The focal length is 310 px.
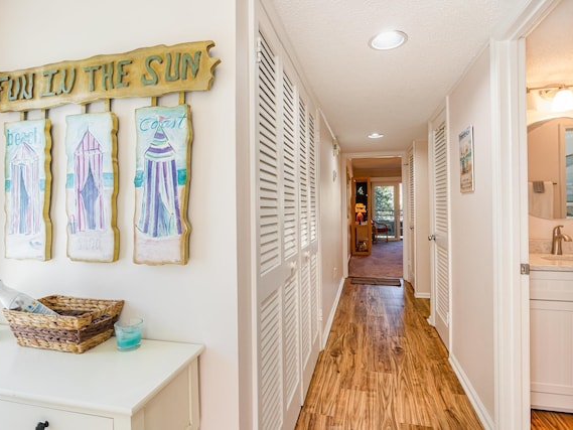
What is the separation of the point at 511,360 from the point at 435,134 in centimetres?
219

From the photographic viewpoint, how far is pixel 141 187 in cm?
113

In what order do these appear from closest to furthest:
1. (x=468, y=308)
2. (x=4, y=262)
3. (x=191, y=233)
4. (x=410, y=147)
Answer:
(x=191, y=233)
(x=4, y=262)
(x=468, y=308)
(x=410, y=147)

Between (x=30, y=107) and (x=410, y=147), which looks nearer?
(x=30, y=107)

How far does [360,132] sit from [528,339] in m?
2.74

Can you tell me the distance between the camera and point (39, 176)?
50.1 inches

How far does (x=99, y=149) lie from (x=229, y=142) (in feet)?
1.75

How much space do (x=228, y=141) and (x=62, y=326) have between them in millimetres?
825

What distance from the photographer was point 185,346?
3.54ft

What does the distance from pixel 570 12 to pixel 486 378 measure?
1988mm

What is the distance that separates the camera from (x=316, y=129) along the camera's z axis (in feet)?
8.65

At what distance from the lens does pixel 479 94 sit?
1.83 metres

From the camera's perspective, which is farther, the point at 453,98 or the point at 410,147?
the point at 410,147

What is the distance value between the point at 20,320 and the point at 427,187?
4.42m

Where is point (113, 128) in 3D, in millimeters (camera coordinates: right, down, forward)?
(-650, -326, 1161)

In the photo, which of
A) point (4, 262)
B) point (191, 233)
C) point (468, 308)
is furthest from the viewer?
point (468, 308)

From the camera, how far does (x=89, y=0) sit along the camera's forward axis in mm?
1238

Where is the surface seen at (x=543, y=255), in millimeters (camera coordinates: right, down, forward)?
(1847, 289, 2171)

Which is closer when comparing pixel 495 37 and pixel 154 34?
pixel 154 34

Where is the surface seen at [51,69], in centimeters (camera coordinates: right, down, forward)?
(-94, -58, 125)

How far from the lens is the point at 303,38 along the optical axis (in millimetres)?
1625

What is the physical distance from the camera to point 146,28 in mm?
1163

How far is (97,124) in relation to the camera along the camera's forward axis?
118 centimetres
